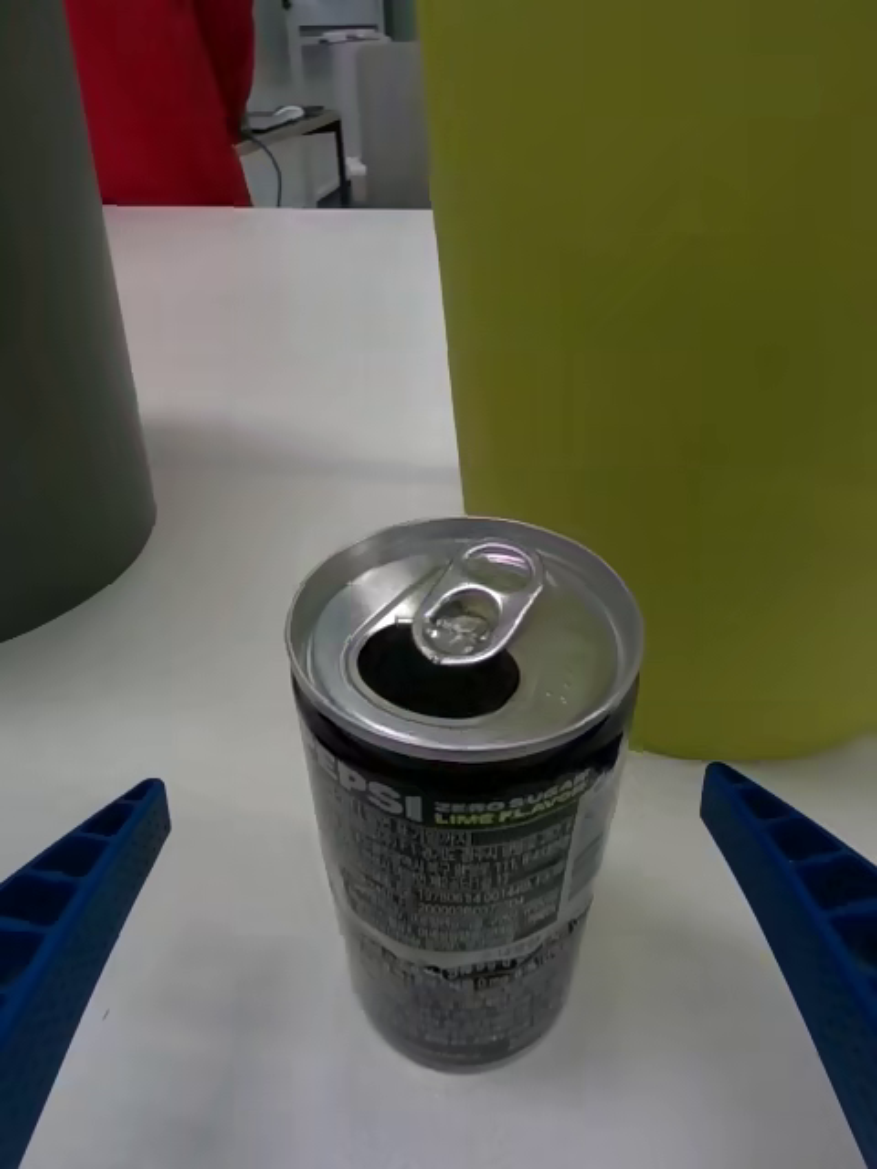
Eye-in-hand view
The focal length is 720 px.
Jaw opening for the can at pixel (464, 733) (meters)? About 0.047 meters
